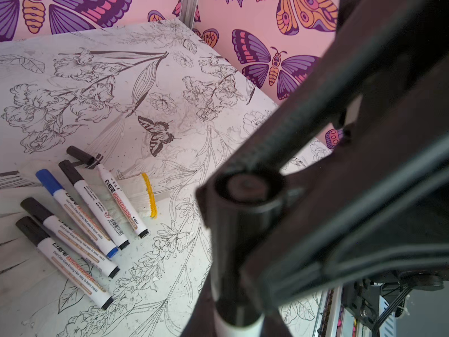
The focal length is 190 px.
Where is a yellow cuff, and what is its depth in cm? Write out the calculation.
Location: (151, 195)
Endpoints: (145, 173), (155, 219)
Span in pixels = sqrt((155 - 145)**2 + (219 - 173)**2) = 47 px
Actual span ~ 7.1 cm
Depth = focal length * actual span / span in pixels = 190 * 7.1 / 47 = 28.7 cm
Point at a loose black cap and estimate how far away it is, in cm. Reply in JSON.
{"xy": [80, 155], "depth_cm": 28.1}
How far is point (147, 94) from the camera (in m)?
0.40
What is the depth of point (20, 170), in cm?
25.0
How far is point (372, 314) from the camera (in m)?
0.34
